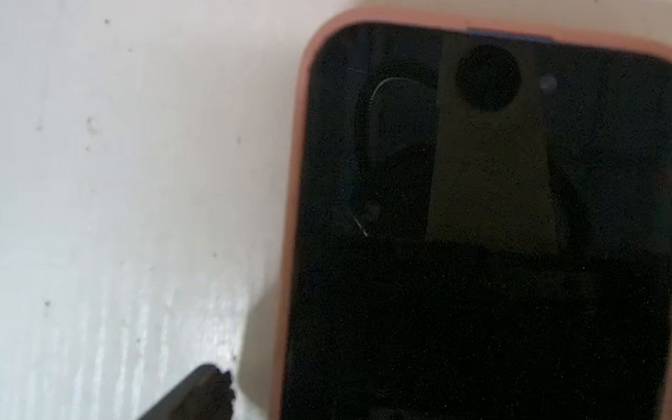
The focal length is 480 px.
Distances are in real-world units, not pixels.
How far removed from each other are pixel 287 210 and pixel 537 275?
0.161 ft

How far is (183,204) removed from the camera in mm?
113

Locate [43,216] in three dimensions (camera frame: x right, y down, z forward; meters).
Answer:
(-0.059, -0.001, 0.121)

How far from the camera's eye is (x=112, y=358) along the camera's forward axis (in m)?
0.126

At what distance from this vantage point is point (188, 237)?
0.376ft

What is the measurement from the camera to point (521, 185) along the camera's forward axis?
0.086 metres

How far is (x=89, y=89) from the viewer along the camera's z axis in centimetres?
11.2

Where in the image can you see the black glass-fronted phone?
[492,332]

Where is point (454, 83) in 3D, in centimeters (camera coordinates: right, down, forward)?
(2.2, -2.1, 8.4)

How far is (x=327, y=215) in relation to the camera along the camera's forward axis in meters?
0.096

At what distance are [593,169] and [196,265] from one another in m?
0.084

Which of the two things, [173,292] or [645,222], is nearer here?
[645,222]

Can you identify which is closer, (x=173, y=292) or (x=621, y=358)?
(x=621, y=358)

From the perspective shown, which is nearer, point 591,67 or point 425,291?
point 591,67

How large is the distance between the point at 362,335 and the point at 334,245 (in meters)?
0.017

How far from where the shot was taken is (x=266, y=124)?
0.342ft

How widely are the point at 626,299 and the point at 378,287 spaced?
0.047 m

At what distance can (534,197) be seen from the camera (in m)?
0.086
